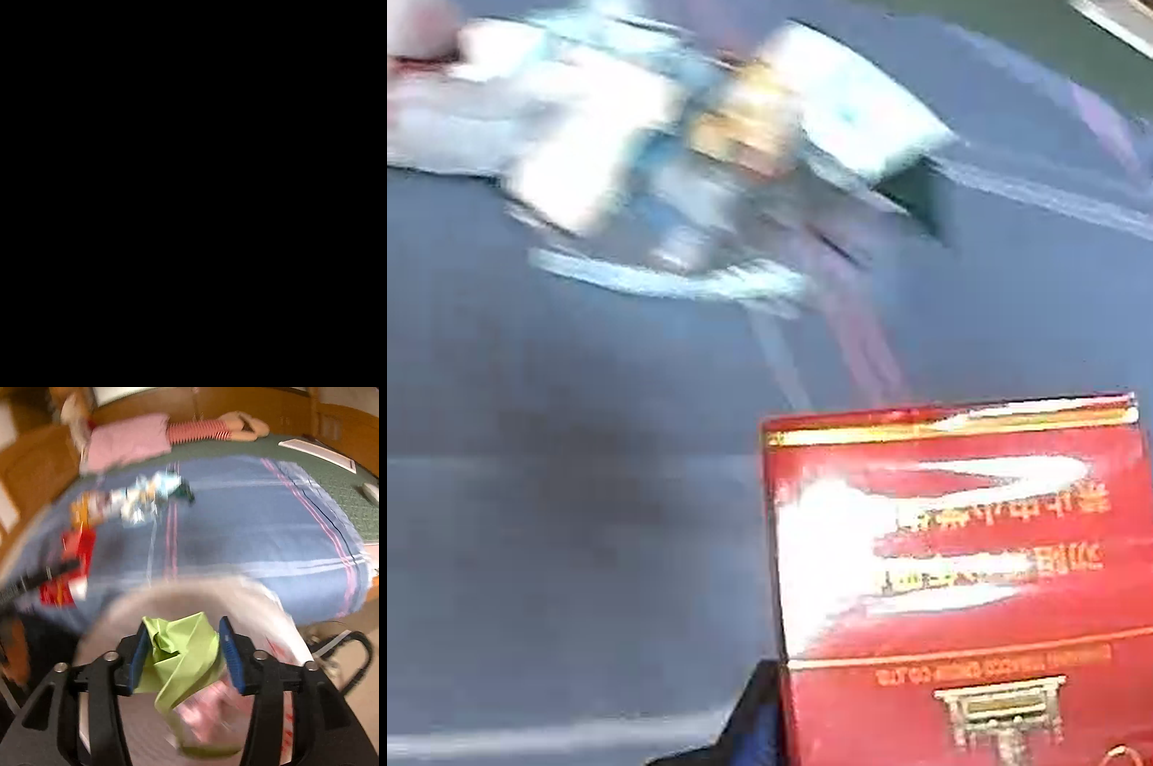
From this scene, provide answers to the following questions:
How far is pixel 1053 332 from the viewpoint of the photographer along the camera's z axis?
40.3cm

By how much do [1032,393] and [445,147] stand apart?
0.249 metres

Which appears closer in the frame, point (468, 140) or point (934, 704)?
point (934, 704)

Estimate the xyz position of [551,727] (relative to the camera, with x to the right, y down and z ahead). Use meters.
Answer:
(-0.053, 0.075, 0.189)

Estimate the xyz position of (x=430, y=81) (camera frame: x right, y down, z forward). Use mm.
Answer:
(-121, -102, 279)

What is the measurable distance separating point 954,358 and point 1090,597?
0.255 meters

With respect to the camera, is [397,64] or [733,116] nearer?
[397,64]

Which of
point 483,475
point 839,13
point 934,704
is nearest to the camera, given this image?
point 934,704

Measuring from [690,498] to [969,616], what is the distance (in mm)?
156

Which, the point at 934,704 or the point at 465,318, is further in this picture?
the point at 465,318

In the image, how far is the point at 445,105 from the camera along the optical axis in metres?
0.287

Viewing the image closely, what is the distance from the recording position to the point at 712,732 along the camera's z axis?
0.202 metres

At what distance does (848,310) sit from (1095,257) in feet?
0.673

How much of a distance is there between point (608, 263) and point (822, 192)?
0.291 ft

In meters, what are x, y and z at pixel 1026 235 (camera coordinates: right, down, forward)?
(0.137, -0.082, 0.469)

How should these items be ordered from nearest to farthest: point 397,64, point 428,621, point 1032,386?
point 428,621 < point 397,64 < point 1032,386

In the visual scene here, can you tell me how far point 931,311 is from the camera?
0.374m

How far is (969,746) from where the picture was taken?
9.9 cm

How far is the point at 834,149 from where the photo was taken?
33.8cm

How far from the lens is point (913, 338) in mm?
355

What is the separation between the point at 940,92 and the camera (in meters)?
0.582

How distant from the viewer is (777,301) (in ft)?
1.114

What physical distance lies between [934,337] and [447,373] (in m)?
0.195
